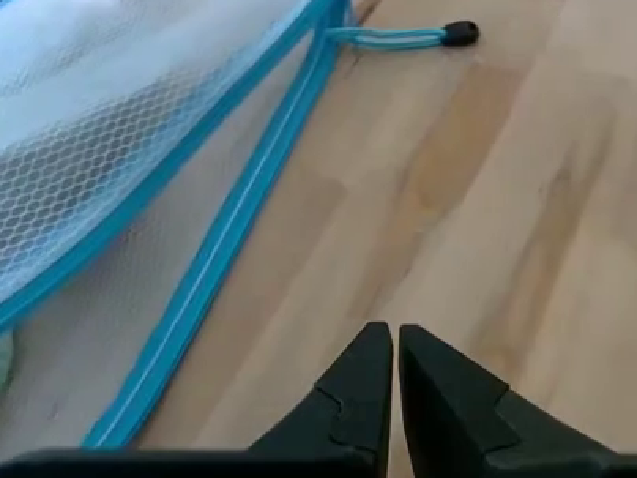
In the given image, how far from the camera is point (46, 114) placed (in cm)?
20.7

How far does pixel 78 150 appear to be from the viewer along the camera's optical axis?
188 millimetres

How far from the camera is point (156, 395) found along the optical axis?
0.623 feet

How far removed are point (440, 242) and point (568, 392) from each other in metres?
0.07

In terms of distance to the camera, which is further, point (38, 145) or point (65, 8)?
point (65, 8)

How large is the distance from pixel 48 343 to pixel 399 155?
0.550ft

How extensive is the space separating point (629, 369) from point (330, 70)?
0.623 feet

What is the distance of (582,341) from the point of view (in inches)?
6.75

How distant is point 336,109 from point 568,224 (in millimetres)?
118

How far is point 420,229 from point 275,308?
0.218 ft

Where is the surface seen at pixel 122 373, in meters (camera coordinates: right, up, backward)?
(-0.075, -0.052, -0.199)

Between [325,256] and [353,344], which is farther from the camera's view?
[325,256]

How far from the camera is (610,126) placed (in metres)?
0.21

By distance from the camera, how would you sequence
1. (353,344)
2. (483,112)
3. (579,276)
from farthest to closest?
(483,112)
(579,276)
(353,344)

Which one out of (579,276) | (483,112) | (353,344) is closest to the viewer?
(353,344)

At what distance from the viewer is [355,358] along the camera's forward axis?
0.272ft

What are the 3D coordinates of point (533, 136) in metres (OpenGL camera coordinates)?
(0.094, 0.045, -0.219)

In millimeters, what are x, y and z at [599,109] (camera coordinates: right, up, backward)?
(124, 57, -219)

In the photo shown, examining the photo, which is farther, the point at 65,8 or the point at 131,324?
the point at 65,8

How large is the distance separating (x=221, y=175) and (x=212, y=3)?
0.293ft

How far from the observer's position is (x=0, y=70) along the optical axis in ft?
0.84

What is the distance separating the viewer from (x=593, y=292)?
0.18m

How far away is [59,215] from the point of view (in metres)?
0.18
